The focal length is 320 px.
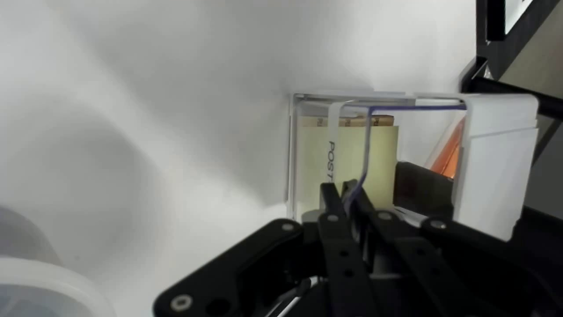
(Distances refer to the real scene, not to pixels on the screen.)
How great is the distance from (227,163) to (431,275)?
0.182m

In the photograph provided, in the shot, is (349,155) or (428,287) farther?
(349,155)

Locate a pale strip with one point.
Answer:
(334,125)

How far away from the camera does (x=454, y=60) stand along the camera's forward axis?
404mm

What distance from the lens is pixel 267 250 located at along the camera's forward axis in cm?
10.6

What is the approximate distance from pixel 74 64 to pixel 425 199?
0.299m

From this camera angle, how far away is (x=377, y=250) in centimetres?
12.1

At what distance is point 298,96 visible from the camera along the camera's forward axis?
0.869ft

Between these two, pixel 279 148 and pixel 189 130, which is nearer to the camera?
pixel 189 130

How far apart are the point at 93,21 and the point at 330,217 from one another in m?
0.154

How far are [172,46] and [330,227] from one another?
0.146 metres

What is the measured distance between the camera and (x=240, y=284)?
0.304ft

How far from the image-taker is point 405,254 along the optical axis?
0.097 metres

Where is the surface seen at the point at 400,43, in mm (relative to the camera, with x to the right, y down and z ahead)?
(118, -119, 326)

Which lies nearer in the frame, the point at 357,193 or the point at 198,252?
the point at 357,193

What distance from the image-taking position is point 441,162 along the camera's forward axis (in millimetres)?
483

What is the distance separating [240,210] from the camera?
0.889ft

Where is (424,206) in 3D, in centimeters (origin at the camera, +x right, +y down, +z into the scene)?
(13.5, 4.4, 31.0)
